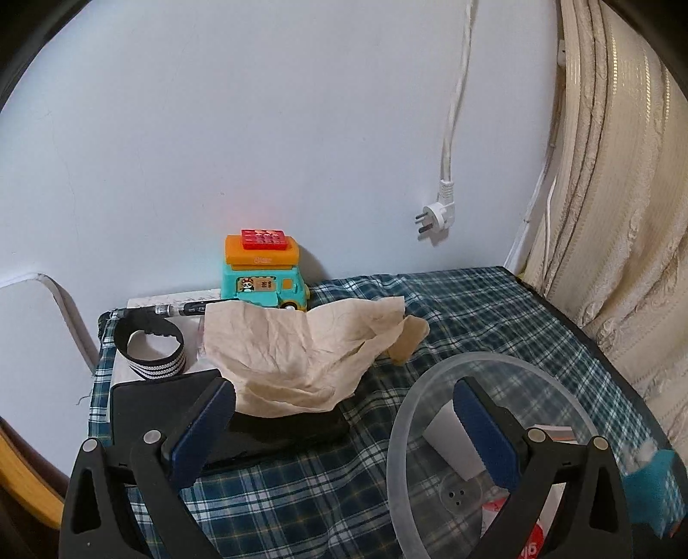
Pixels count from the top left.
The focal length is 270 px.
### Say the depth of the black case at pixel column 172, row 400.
14.5 cm

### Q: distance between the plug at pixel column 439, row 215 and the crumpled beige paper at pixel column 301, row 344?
22.7 cm

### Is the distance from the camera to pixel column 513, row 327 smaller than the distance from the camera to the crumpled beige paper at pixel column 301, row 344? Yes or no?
no

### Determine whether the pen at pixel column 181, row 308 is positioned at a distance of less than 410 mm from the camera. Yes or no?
yes

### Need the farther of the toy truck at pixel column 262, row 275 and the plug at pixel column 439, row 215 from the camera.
the plug

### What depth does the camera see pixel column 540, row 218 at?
40.2 cm

